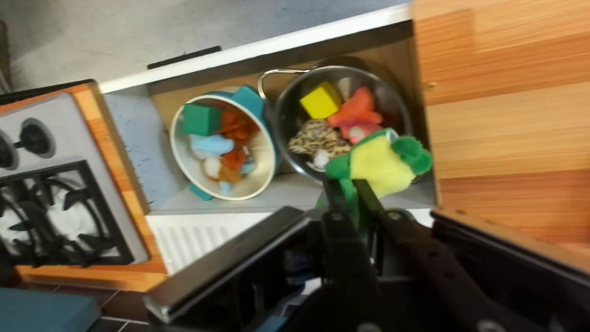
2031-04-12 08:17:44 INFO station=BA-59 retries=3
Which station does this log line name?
BA-59

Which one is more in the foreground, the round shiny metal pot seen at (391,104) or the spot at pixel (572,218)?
spot at pixel (572,218)

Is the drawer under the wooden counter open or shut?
The drawer is open.

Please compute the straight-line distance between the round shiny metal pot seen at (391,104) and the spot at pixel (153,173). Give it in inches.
12.1

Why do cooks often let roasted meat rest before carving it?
Resting helps the meat hold on to its juices when it is cut.

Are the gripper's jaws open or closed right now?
The gripper looks closed around something.

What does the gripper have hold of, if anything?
It is holding a green and yellow soft toy.

